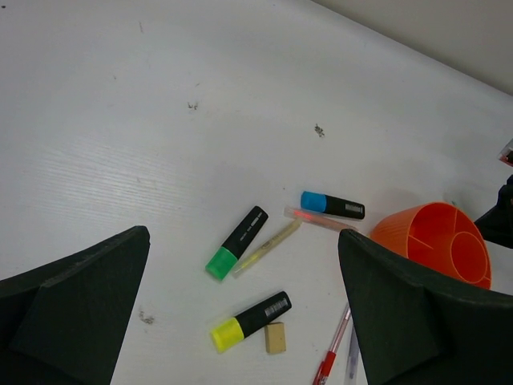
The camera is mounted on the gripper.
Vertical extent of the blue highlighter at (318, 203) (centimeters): 1.7
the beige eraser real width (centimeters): 2.5
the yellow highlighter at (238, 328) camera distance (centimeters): 35.6
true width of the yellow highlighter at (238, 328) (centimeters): 2.5
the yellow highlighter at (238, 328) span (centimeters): 10.4
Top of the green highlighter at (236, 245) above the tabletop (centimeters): 1.7
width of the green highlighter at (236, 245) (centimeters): 2.6
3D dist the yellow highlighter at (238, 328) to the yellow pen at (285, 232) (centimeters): 13.4
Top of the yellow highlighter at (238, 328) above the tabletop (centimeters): 1.7
